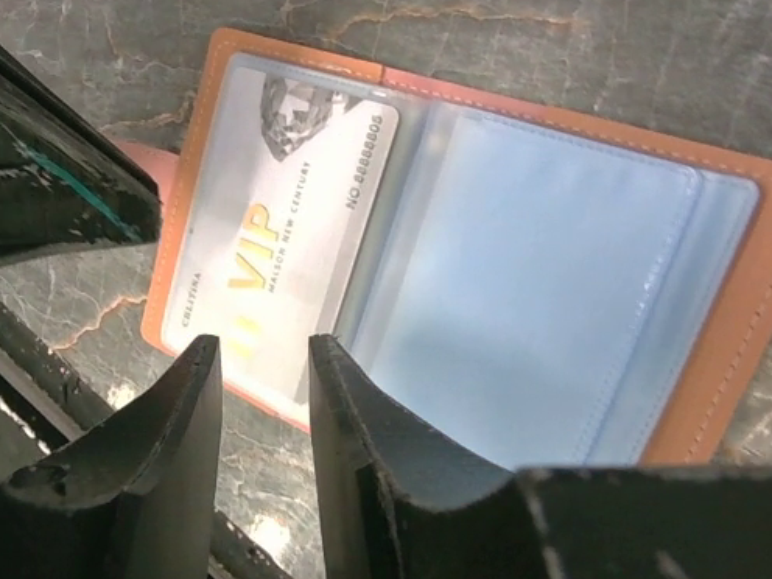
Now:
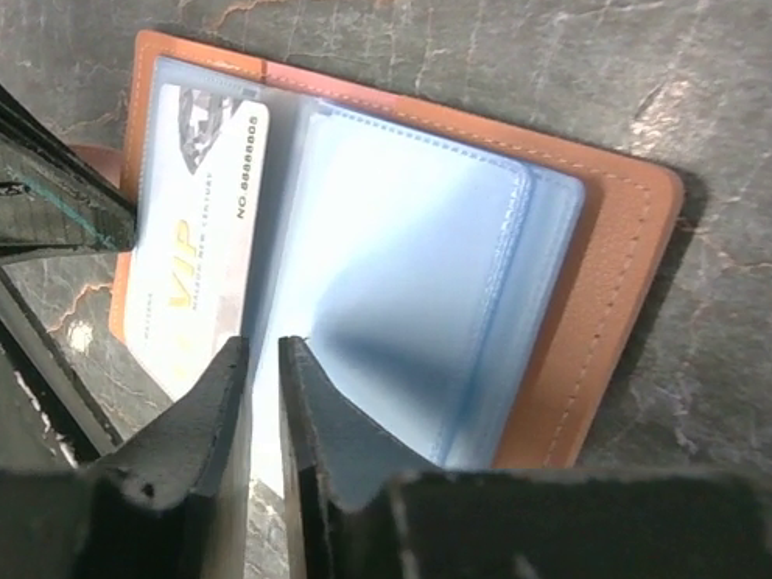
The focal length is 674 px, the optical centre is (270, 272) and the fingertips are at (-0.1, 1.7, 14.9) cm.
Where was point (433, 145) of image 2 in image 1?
[610, 155]
